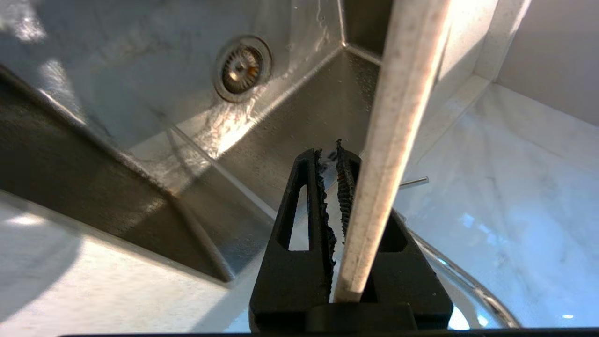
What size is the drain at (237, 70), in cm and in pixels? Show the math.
Real span ≈ 11.5 cm
Endpoints: (217, 91), (265, 44)
Apparent span = √((265 - 217)² + (91 - 44)²) = 67 px
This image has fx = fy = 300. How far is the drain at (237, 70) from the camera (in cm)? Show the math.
Depth = focal length × real span / apparent span = 300 × 11.5 / 67 = 51.5 cm
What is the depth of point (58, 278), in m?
0.224
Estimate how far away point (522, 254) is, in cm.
48.4
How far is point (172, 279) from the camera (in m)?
0.327
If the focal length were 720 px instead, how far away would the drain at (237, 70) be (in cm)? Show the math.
Depth = focal length × real span / apparent span = 720 × 11.5 / 67 = 123.6 cm
